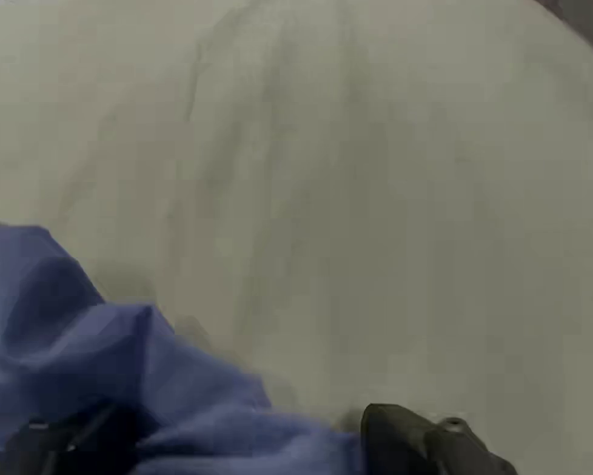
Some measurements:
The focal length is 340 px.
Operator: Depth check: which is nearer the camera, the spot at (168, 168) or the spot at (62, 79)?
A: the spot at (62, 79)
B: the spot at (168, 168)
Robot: B
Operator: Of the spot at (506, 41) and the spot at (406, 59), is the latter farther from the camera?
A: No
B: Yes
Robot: A
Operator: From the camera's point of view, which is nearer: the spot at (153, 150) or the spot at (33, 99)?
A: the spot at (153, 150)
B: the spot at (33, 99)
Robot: A
